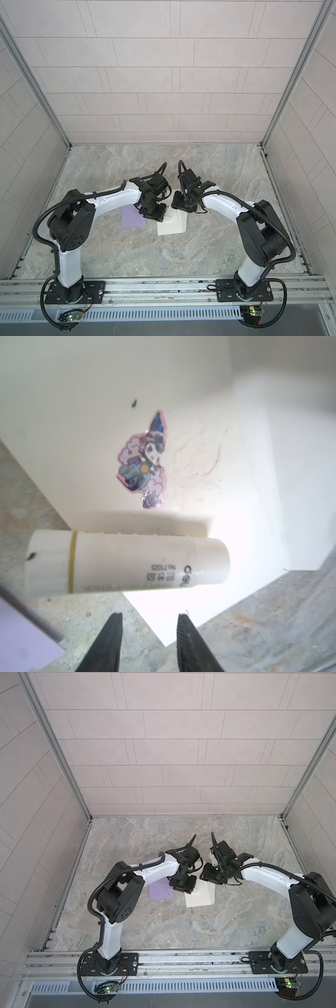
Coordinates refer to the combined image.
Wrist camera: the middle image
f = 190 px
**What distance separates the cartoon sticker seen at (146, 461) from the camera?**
8.9 cm

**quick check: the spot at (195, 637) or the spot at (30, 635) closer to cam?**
the spot at (195, 637)

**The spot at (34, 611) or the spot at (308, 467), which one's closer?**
the spot at (34, 611)

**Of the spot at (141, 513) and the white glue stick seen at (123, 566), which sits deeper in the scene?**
the spot at (141, 513)

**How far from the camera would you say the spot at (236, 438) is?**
10.1 cm

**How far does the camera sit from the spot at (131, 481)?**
8.9 cm

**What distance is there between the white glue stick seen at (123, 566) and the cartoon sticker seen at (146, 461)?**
4.6 cm

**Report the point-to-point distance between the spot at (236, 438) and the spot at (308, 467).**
5.5 cm

